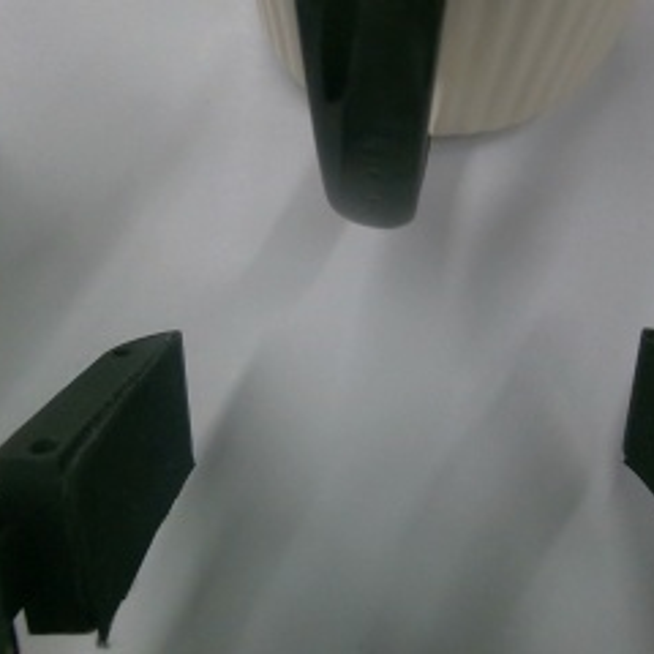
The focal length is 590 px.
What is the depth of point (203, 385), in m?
0.119
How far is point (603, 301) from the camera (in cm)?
12.4
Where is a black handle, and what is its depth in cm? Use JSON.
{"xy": [369, 39], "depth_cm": 5.5}
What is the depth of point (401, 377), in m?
0.120
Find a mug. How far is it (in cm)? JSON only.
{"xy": [418, 69], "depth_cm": 5.8}
